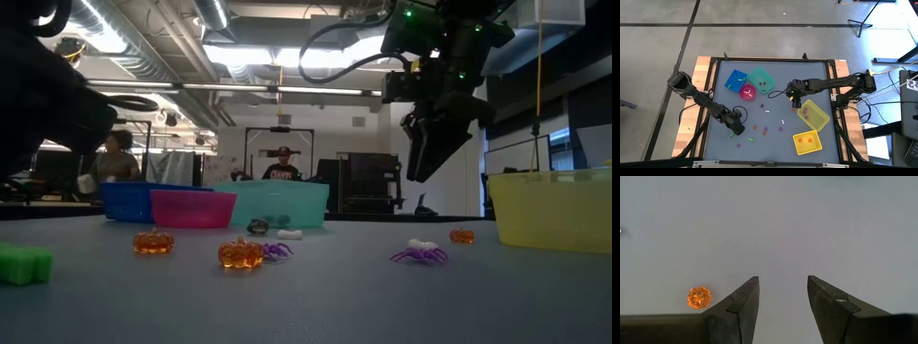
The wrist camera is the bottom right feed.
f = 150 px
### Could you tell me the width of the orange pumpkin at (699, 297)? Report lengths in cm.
about 2.4 centimeters

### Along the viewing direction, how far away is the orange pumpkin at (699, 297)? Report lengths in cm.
about 15.9 centimeters

